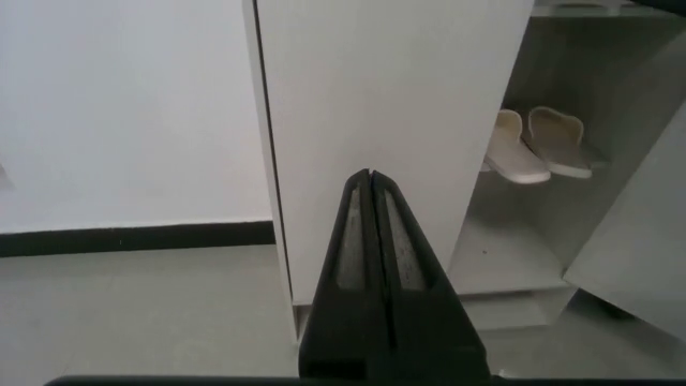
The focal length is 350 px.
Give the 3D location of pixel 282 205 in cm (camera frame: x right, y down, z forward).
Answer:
(-7.2, 0.8, 43.1)

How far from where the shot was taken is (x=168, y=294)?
767mm

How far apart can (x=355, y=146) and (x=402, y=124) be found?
0.057 m

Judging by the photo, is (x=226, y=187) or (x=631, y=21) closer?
(x=631, y=21)

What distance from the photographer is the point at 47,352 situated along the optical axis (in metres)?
0.680

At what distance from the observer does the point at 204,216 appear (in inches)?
31.79

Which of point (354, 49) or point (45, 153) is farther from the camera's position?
point (45, 153)

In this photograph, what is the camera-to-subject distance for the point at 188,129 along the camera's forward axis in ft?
2.209

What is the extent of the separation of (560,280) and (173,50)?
790mm

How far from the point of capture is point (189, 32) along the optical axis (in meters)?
0.571

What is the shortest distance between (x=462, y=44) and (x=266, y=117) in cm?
20.5

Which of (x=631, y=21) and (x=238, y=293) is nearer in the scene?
(x=631, y=21)

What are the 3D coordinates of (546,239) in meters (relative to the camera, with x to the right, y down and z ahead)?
(0.413, 0.083, 0.704)

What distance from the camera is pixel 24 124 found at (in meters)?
0.645

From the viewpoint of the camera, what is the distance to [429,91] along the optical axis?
365 millimetres

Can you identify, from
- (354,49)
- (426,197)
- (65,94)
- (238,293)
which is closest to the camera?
(354,49)

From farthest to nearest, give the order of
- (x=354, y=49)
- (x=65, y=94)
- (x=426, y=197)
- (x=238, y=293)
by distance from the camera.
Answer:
(x=238, y=293) → (x=65, y=94) → (x=426, y=197) → (x=354, y=49)

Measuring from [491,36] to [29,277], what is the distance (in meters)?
1.018

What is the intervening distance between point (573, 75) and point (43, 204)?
1086 mm

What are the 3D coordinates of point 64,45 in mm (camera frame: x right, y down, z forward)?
(-450, -249, 570)

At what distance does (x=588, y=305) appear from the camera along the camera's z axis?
2.560 feet

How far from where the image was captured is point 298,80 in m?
0.340

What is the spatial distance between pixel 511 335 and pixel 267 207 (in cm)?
59.0
